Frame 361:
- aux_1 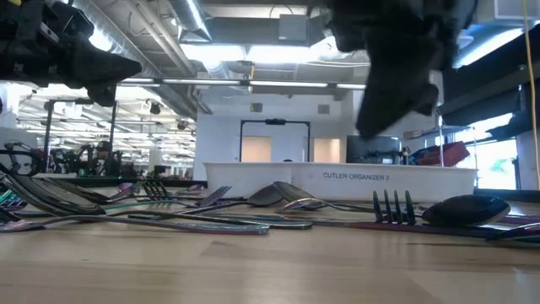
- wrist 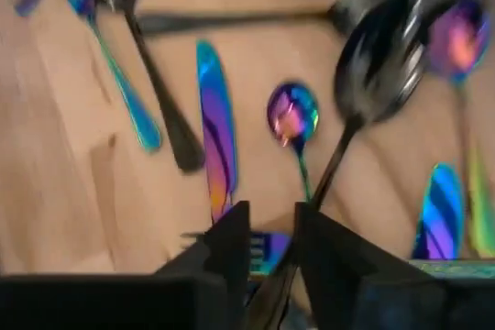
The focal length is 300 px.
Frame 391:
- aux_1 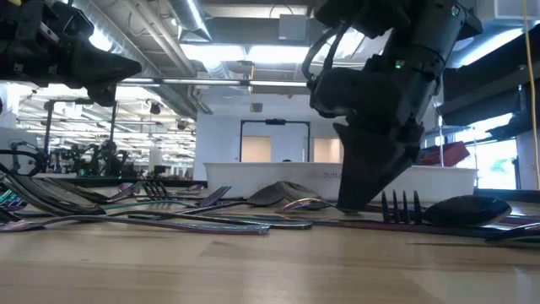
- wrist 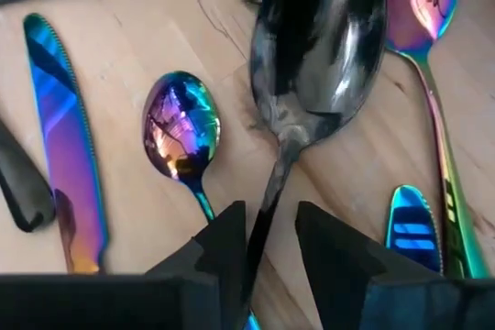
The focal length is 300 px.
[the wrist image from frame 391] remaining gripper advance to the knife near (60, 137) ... 1.7 centimetres
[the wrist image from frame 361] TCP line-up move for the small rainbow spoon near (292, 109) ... Right by 1.8 centimetres; up by 2.3 centimetres
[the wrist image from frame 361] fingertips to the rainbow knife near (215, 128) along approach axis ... 9.3 centimetres
